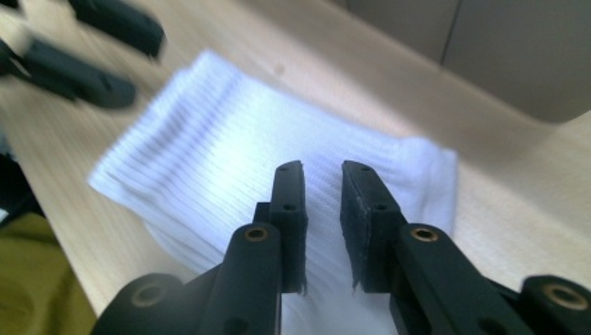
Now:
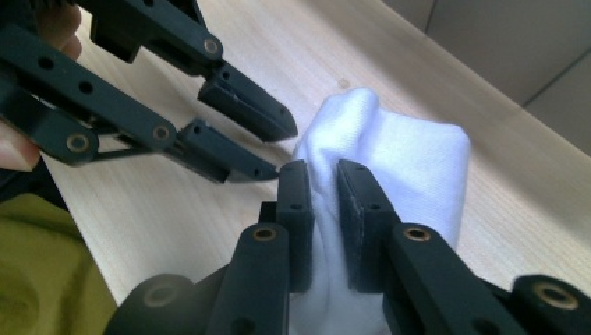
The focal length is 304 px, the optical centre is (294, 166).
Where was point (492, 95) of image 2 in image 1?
[413, 59]
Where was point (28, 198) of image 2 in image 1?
[30, 218]
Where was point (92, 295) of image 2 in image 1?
[81, 297]
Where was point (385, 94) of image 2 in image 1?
[315, 73]
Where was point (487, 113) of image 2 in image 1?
[409, 76]
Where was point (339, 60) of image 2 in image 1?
[274, 49]
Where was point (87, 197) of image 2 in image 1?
[60, 201]
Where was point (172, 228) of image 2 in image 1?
[132, 218]
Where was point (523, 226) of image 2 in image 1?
[447, 175]
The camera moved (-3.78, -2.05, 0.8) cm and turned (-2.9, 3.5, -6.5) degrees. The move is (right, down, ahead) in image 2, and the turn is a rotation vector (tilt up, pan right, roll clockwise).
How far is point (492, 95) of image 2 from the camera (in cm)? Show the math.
In image 1: (413, 59)
Lens distortion: small
Without the rotation = (413, 59) rotated by (2.9, -3.5, 6.5) degrees = (406, 57)
Disparity in x = 406 - 492 = -86 px
Pixels from centre = 406 - 294 = 112 px
Depth = (focal length * move right - pixels from centre * move ahead) / disparity = (304 * (-3.78) - 112 * 0.8) / (-86) = (-1149.12 - 89.6) / (-86) = -1238.72 / (-86) = 14.4 cm
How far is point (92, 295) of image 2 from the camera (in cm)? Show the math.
In image 1: (81, 297)
Lens distortion: small
Without the rotation = (81, 297) rotated by (2.9, -3.5, 6.5) degrees = (43, 258)
Disparity in x = 43 - 92 = -49 px
Pixels from centre = 43 - 294 = -251 px
Depth = (focal length * move right - pixels from centre * move ahead) / disparity = (304 * (-3.78) - (-251) * 0.8) / (-49) = (-1149.12 - (-200.8)) / (-49) = -948.32 / (-49) = 19.4 cm
